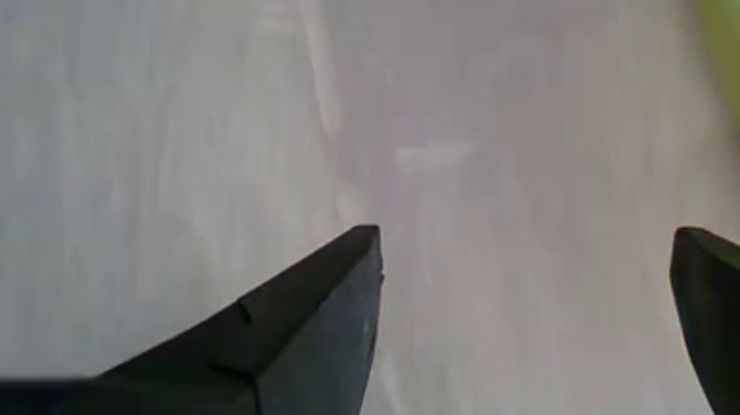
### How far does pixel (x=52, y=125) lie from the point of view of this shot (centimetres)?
18.6

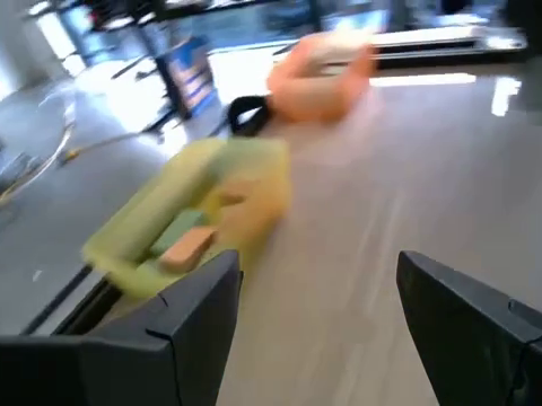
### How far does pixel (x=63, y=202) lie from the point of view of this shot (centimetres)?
230.6

